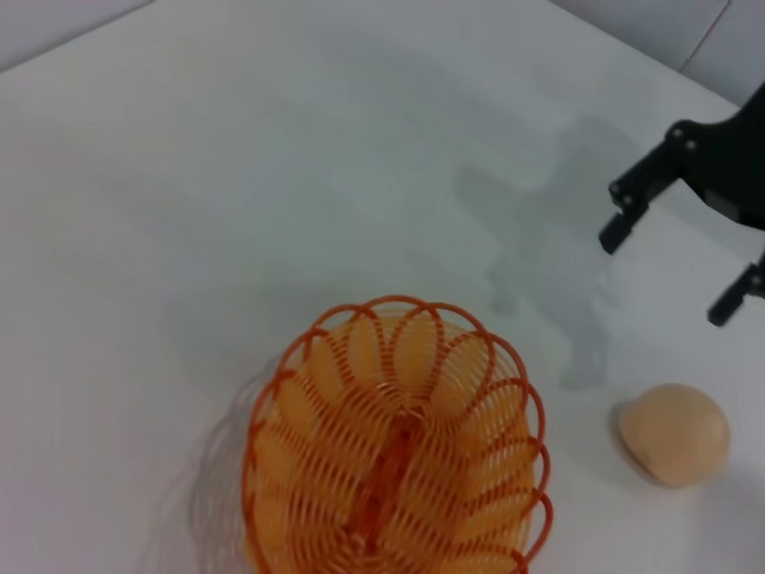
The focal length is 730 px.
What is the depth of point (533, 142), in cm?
60.6
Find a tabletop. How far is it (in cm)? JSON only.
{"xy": [240, 144], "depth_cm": 48.6}
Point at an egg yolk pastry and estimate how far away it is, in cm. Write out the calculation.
Location: (675, 434)
Endpoints: (626, 454), (725, 416)
Size in the image = √((725 − 626)² + (454 − 416)²) = 106 px
True size ≈ 5.8 cm
Depth = focal length × true size / size in the image = 730 × 5.8 / 106 = 39.9 cm
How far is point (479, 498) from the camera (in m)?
0.34
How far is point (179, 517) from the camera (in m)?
0.32
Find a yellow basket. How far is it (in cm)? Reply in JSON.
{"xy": [395, 455], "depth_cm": 34.7}
